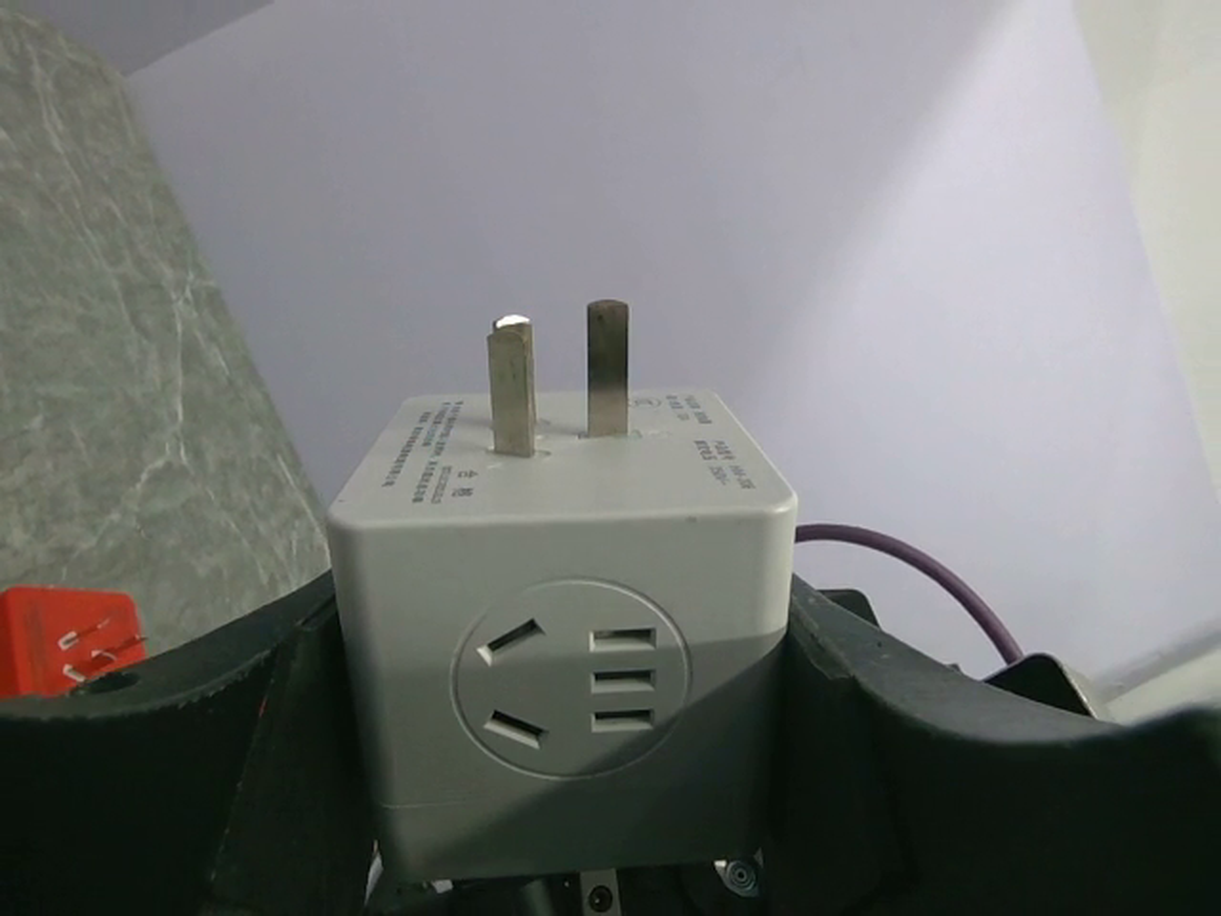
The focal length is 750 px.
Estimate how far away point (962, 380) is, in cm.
74.4
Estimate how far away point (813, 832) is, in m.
0.086
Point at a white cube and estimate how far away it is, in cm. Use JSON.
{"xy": [573, 516], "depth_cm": 8.8}
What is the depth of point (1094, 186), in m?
0.727
